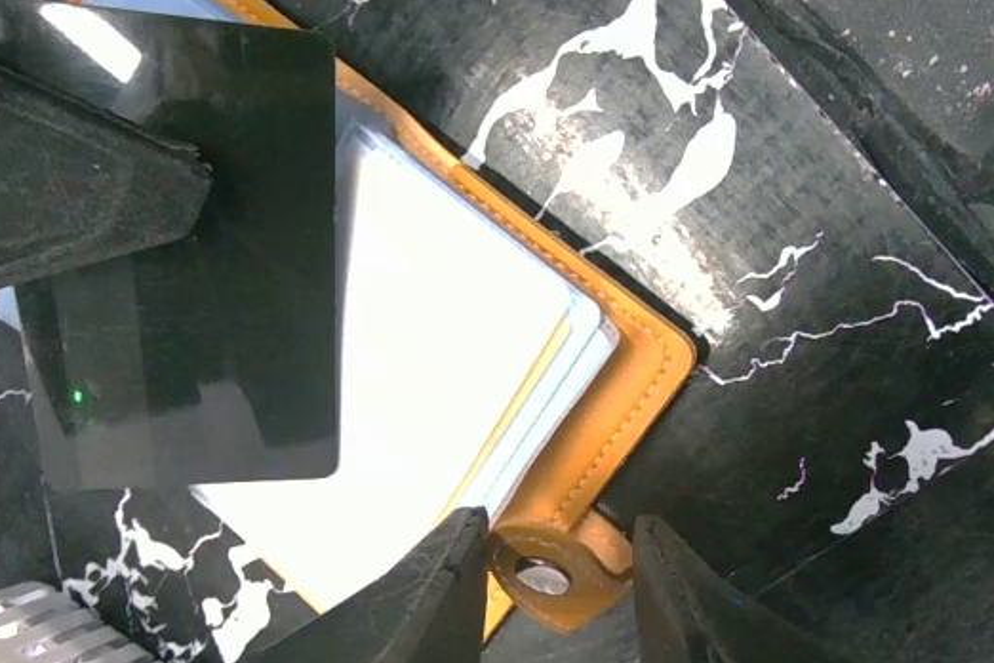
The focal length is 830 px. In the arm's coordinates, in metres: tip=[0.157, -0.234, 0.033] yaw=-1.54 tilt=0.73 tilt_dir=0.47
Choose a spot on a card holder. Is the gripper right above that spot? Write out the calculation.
Card holder: at (553, 530)
Spot straight below the gripper: (568, 520)
Offset right in the image ≈ -0.003 m
Offset up in the image ≈ -0.002 m
Image right, in the arm's axes = (cos(yaw), sin(yaw)) = (cos(-1.54), sin(-1.54)) = (0.031, -1.000)
Image up, in the arm's axes = (-sin(yaw), cos(yaw)) = (1.000, 0.031)
Move = offset right × image right + offset up × image up = -0.003 × (0.031, -1.000) + (-0.002) × (1.000, 0.031) = (-0.002, 0.003) m
New position = tip + move = (0.157, -0.234) + (-0.002, 0.003) = (0.155, -0.231) m
Length of the move = √((-0.002)² + 0.003²) = 0.004 m
Lined up (within 0.02 m)? 0.004 < 0.02, so yes
